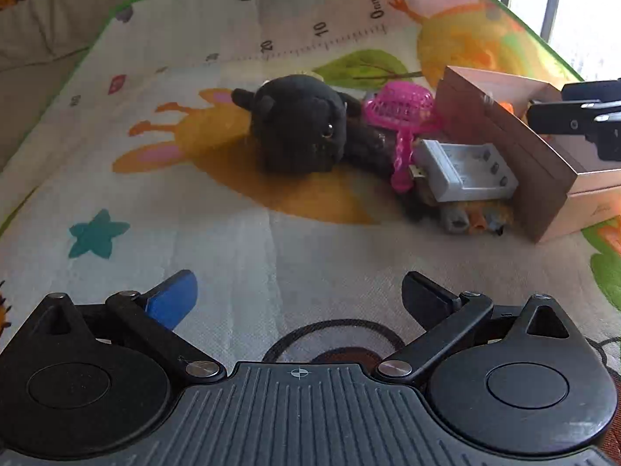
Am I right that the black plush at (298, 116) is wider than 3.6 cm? Yep.
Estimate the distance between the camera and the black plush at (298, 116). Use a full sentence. From the viewpoint of this photo, the black plush at (298, 116) is 21.6 cm away.
